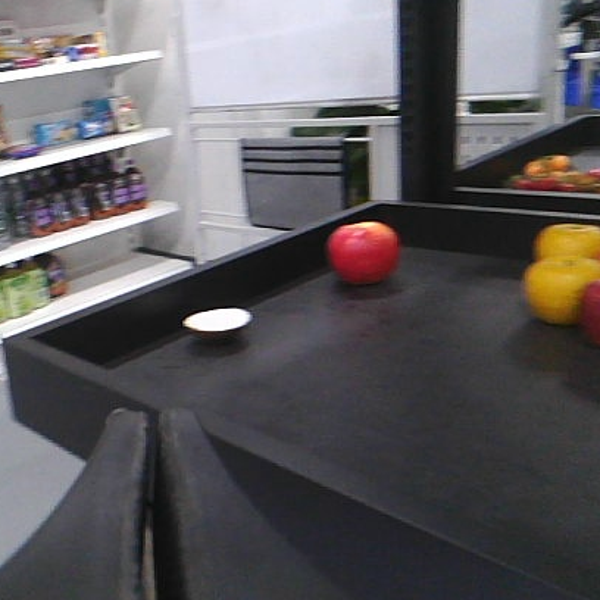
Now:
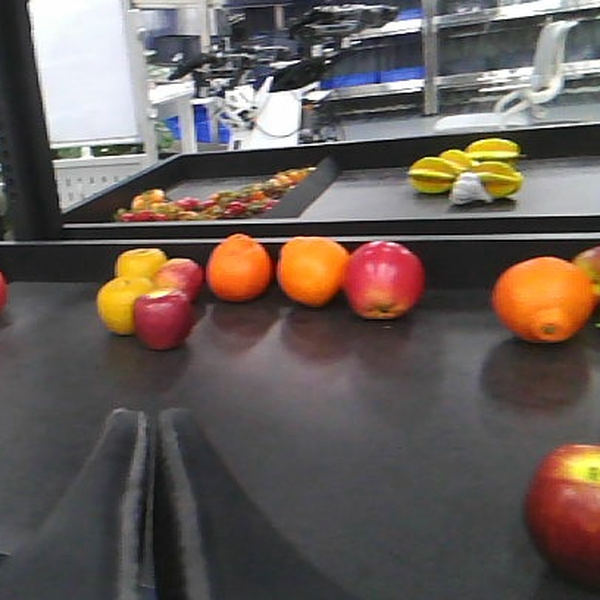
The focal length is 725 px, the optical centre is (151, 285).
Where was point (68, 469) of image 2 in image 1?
[526, 476]
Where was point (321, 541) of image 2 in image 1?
out of view
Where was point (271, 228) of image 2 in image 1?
out of view
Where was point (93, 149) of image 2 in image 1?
[472, 104]
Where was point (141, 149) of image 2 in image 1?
[537, 107]
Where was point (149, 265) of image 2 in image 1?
[585, 245]
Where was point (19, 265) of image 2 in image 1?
[406, 228]
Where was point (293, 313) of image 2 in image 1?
out of view
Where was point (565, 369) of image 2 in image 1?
out of view
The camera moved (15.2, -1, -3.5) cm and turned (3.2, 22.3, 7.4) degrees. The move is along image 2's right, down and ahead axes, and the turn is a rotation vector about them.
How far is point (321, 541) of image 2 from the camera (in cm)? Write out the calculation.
Match in image 1: out of view, so can't triangulate
Depth: about 53.6 cm
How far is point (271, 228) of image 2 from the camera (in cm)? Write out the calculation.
Match in image 1: out of view, so can't triangulate
Depth: about 118.2 cm
